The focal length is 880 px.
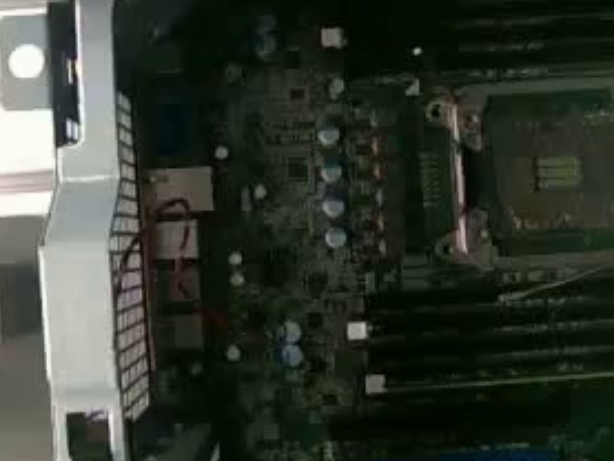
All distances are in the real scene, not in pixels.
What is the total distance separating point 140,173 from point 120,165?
0.328ft

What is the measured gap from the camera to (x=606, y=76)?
1.156 feet

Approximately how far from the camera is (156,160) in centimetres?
34.4

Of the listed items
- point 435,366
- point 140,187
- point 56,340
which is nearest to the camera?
point 56,340

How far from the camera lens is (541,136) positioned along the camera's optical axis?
353 mm

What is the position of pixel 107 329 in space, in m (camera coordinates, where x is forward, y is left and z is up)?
(0.205, 0.046, -0.023)

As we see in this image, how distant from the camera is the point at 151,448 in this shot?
294 mm

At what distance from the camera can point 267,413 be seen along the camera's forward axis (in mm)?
356

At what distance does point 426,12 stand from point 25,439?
24.3cm

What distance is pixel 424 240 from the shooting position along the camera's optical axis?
1.166 ft

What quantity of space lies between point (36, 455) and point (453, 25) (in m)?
0.25

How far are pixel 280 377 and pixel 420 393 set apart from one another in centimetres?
5.6

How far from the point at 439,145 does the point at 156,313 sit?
0.13m

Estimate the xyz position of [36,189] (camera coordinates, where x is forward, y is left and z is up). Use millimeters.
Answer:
(376, 115, 18)

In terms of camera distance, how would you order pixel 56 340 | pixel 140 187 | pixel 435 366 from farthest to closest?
pixel 435 366, pixel 140 187, pixel 56 340

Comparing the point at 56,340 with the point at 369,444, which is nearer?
the point at 56,340

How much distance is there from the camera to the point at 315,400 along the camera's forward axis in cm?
35.6

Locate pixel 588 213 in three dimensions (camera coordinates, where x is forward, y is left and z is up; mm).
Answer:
(352, -114, 7)

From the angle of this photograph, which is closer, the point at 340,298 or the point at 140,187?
the point at 140,187

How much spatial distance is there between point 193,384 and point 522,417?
0.13 meters

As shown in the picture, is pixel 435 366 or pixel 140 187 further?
pixel 435 366

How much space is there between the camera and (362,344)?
0.35 meters

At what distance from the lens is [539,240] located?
13.93 inches
